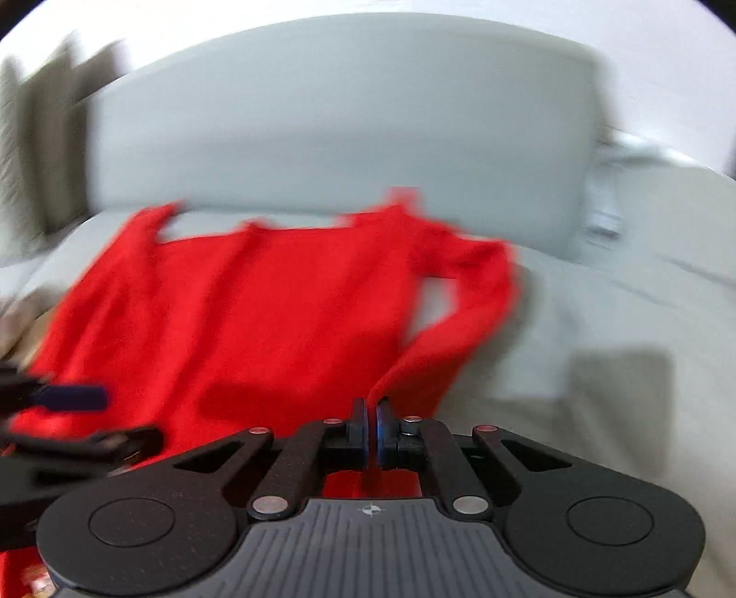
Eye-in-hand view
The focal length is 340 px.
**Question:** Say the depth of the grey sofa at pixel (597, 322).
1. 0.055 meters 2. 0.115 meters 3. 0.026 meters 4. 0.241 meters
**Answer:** 4. 0.241 meters

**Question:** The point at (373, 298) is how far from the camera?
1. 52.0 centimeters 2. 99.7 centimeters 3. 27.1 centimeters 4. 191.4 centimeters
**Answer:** 3. 27.1 centimeters

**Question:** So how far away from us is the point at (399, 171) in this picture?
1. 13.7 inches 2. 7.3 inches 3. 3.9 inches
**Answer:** 1. 13.7 inches

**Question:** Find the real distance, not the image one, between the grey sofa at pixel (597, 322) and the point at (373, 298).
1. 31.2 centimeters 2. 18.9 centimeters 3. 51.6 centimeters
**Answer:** 2. 18.9 centimeters

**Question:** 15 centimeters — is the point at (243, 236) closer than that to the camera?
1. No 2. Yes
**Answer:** 1. No

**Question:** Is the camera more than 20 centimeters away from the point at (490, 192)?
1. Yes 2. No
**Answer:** 1. Yes

